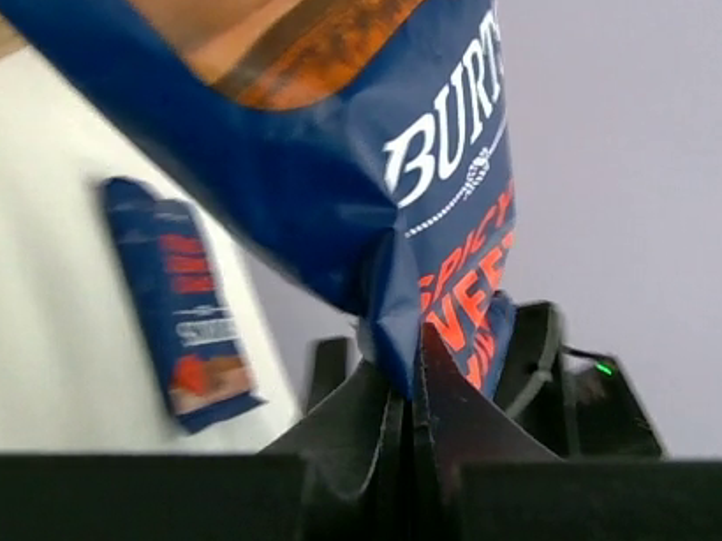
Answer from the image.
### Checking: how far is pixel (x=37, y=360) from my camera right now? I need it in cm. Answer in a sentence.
That's 39.3 cm.

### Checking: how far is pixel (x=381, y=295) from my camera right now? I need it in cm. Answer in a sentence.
That's 9.9 cm.

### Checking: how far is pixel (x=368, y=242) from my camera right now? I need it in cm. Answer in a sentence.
That's 10.0 cm.

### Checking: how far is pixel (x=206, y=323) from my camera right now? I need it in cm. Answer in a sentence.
That's 55.1 cm.

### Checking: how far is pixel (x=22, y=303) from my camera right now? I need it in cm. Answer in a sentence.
That's 39.9 cm.

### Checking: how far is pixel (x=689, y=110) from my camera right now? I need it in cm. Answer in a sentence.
That's 72.3 cm.

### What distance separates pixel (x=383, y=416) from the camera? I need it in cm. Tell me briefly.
Depth: 9.4 cm.

